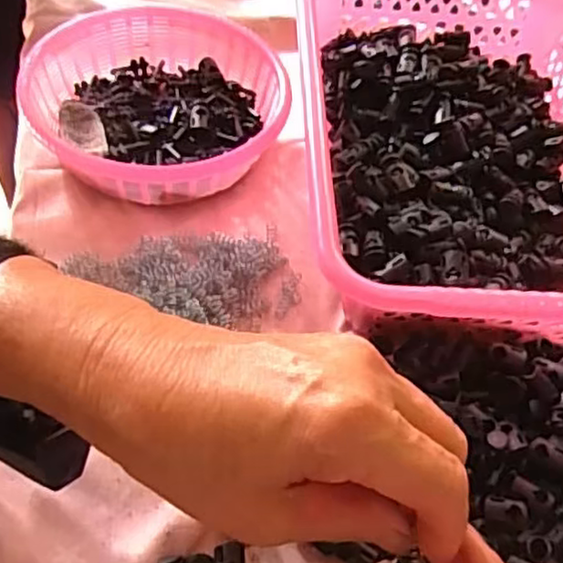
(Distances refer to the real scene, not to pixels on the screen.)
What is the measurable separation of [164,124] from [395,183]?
0.17 m

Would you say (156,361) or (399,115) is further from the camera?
(399,115)

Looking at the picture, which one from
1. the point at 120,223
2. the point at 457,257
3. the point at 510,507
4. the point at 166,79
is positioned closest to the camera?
the point at 510,507

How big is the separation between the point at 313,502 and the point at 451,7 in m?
0.42

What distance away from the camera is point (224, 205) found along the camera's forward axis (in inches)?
17.39

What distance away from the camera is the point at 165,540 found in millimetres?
301

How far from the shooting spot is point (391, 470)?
19.9cm

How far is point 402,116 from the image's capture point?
1.477 ft

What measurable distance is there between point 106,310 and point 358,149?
25.0 centimetres

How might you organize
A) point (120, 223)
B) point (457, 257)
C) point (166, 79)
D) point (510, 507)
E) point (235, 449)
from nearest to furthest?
point (235, 449), point (510, 507), point (457, 257), point (120, 223), point (166, 79)

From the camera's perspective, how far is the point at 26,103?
41.0 cm

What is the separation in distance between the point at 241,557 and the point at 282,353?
133 mm

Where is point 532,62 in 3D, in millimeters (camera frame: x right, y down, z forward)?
(193, -168, 520)

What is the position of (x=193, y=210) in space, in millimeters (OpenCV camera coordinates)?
(-57, -46, 435)

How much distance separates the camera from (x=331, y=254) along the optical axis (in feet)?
1.04

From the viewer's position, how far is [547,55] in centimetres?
51.3

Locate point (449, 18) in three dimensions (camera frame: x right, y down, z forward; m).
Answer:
(0.129, -0.202, 0.519)

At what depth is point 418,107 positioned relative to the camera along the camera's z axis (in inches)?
17.87

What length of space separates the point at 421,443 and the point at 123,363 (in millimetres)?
97

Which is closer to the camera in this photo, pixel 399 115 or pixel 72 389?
pixel 72 389

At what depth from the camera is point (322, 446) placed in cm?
19.3

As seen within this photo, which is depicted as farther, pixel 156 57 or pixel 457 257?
pixel 156 57

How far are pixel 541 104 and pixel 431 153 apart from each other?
0.11 metres
